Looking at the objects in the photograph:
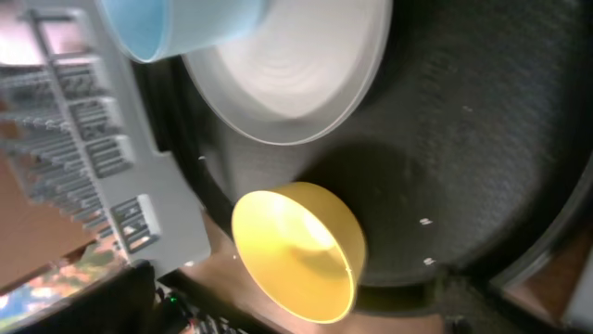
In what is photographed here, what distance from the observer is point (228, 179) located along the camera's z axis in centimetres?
33.5

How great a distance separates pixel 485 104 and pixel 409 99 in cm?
4.0

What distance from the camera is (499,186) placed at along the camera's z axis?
0.558ft

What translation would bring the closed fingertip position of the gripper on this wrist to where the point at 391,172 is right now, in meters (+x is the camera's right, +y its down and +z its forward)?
(0.068, -0.031, 0.114)

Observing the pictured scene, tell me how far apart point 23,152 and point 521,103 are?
2.623 ft

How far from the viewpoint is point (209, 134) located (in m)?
0.324

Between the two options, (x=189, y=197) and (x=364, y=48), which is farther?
(x=189, y=197)

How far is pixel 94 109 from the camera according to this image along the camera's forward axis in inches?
11.88

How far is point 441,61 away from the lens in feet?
0.539

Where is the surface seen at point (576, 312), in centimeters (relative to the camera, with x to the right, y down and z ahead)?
(16.1, 8.3, 17.0)

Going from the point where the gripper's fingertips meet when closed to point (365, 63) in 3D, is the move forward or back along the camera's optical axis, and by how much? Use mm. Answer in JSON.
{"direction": "forward", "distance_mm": 86}

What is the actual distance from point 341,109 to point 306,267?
0.163 metres

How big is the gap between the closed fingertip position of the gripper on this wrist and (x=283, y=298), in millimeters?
196

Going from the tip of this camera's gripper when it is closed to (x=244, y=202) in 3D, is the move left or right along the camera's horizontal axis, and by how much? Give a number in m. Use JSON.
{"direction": "left", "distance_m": 0.041}

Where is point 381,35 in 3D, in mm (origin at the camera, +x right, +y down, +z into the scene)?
(47, -69, 160)

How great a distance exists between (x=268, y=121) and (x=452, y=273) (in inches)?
7.07

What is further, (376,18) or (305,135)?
(305,135)

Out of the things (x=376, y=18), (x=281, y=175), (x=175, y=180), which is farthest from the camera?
(x=175, y=180)

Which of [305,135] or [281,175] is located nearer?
[305,135]

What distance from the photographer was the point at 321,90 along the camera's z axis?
0.217m

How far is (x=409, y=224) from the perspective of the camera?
0.707 ft

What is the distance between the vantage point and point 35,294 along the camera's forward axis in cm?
204.1

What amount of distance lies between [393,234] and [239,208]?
12.7cm

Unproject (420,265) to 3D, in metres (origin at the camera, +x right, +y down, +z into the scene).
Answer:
(0.094, 0.074, 0.222)

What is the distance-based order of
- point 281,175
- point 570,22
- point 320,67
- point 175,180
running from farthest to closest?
point 175,180 > point 281,175 > point 320,67 > point 570,22

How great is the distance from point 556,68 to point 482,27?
38 mm

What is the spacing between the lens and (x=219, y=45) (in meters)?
0.261
